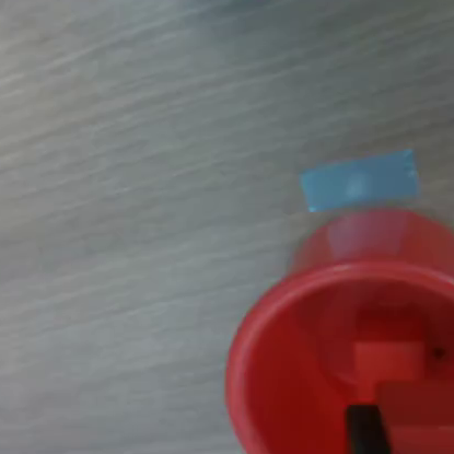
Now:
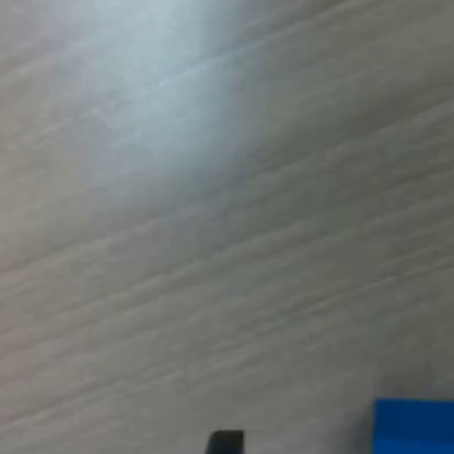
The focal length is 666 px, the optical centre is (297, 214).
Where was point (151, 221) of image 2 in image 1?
out of view
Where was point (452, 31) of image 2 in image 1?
out of view
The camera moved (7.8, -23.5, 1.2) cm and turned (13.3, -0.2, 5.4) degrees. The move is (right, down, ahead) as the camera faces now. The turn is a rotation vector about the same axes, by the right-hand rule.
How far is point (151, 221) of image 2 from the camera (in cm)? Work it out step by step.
Same point in image 1: out of view, so can't triangulate
Estimated depth ≈ 20.4 cm
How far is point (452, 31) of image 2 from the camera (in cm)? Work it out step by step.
Same point in image 1: out of view, so can't triangulate
Estimated depth ≈ 18.6 cm
